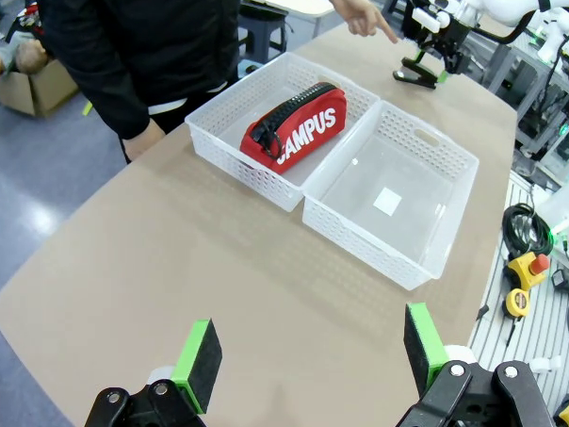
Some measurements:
> Report the point-to-point distance between the surface at (385, 270) and the surface at (219, 127).
A. 21.3 centimetres
B. 35.9 centimetres
C. 60.6 centimetres
B.
> Okay, how far behind the surface at (219, 127) does the surface at (93, 159) sit?
A. 106.8 centimetres
B. 32.8 centimetres
C. 59.2 centimetres
A.
> Give the depth of the surface at (358, 363) relative to the camera.
A. 40.6 centimetres
B. 23.7 centimetres
A.
> Depth reading at the surface at (563, 335)?
A. 60.0 centimetres
B. 94.7 centimetres
A.
> Now find how far the surface at (93, 159) is from the surface at (305, 135).
A. 152.9 centimetres
B. 79.5 centimetres
A.
